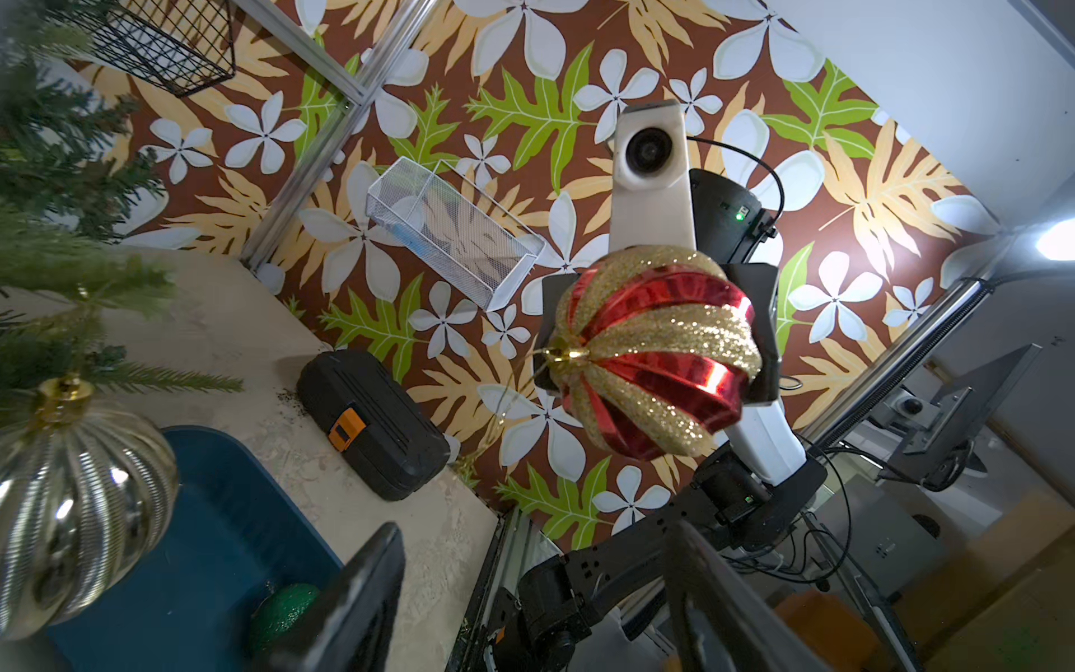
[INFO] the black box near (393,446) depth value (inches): 21.5
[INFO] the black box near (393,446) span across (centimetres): 13.4
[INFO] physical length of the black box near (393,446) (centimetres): 24.4
